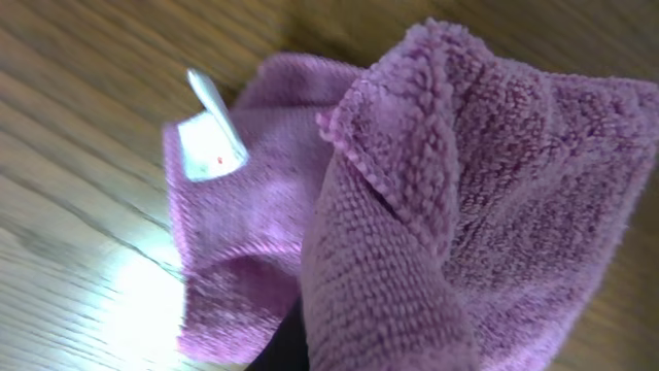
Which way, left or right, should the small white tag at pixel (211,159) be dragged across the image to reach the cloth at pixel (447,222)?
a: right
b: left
a
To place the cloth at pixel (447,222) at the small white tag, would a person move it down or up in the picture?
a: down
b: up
b
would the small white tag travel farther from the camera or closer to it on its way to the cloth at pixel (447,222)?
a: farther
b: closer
b
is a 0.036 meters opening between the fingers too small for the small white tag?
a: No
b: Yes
a
